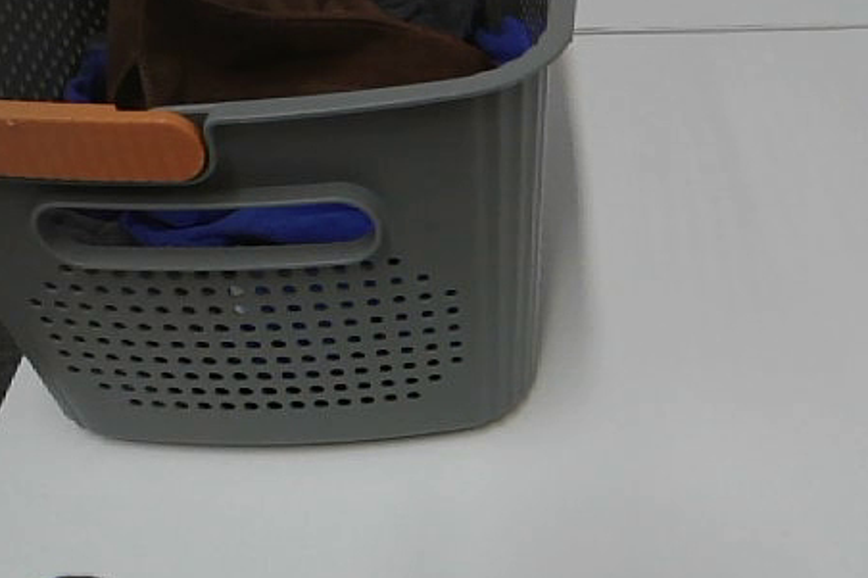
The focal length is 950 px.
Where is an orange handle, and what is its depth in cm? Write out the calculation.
Location: (43, 141)
Opposite edges: (43, 178), (48, 102)
Span in the image = √((48 − 43)² + (178 − 102)²) = 76 px
Real span ≈ 2.6 cm
Distance = focal length × real span ÷ span in the image = 950 × 2.6 ÷ 76 = 32.5 cm
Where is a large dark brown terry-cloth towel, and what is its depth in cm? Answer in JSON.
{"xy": [281, 27], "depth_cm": 47.0}
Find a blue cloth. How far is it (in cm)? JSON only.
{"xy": [242, 225], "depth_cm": 39.1}
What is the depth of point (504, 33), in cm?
58.4
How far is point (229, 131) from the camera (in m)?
0.303
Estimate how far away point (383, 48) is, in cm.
49.0
